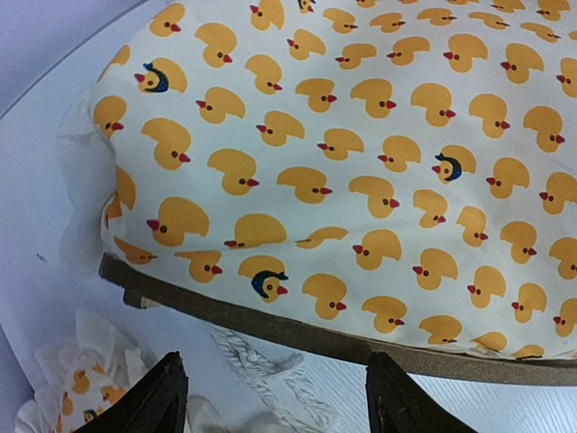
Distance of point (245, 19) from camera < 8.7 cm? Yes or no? No
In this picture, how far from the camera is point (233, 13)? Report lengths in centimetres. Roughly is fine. 12 cm
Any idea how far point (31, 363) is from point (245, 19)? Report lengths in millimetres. 317 mm
